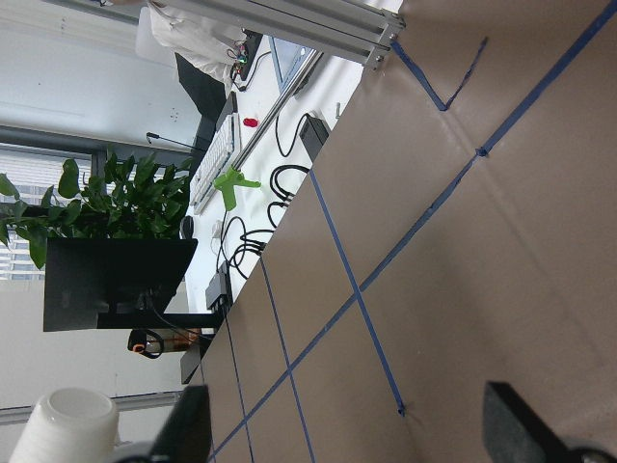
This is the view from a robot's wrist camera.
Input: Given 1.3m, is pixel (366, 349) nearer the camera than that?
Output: yes
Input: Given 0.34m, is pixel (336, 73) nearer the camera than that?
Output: no
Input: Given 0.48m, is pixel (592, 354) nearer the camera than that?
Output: yes
